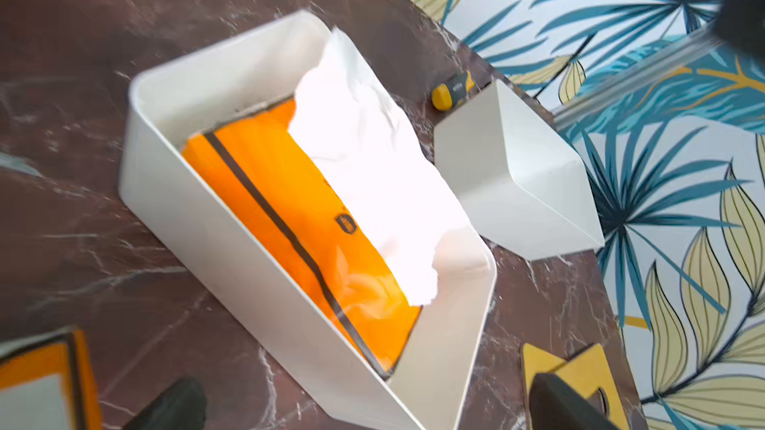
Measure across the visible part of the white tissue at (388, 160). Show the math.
Real span ≈ 5.8 cm
Edges: (338, 196), (418, 140)
Apparent span = √((418 - 338)² + (196 - 140)²) = 98 px
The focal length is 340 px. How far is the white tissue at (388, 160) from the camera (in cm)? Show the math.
Depth = focal length × real span / apparent span = 340 × 5.8 / 98 = 20.1 cm
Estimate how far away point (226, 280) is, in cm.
18.3
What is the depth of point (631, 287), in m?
0.669
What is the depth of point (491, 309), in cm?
39.3
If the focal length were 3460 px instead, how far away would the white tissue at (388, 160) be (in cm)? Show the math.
Depth = focal length × real span / apparent span = 3460 × 5.8 / 98 = 204.8 cm
